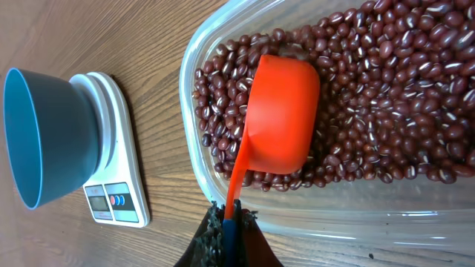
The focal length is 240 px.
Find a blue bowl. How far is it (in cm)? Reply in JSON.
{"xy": [50, 122], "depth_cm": 23.9}
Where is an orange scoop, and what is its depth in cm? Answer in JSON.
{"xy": [274, 147], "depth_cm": 11.2}
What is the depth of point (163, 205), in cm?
29.3
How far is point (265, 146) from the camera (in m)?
0.112
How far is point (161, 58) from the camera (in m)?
0.273
